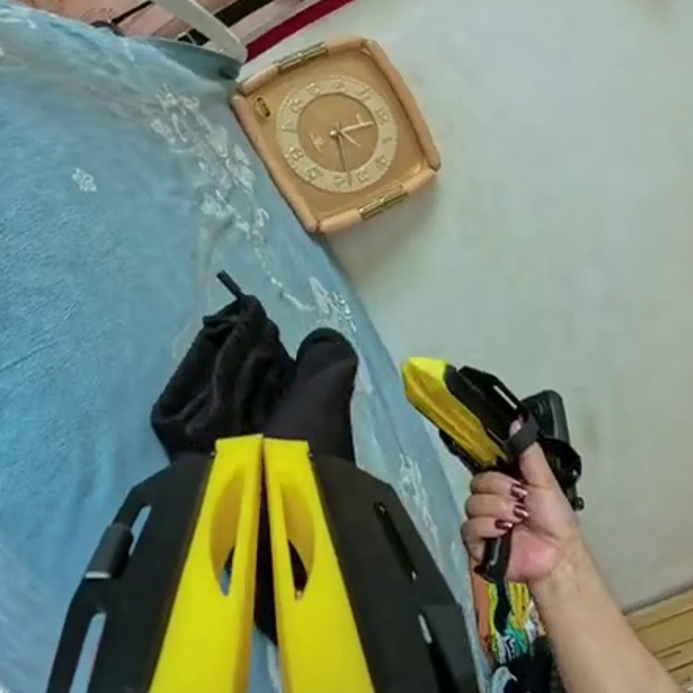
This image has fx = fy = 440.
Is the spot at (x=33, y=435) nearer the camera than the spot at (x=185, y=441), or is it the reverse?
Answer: the spot at (x=33, y=435)
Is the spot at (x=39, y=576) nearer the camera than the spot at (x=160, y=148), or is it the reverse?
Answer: the spot at (x=39, y=576)
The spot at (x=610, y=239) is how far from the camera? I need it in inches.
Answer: 65.6 inches
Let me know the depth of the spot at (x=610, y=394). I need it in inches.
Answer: 74.8 inches
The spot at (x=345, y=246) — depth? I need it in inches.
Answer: 68.2 inches
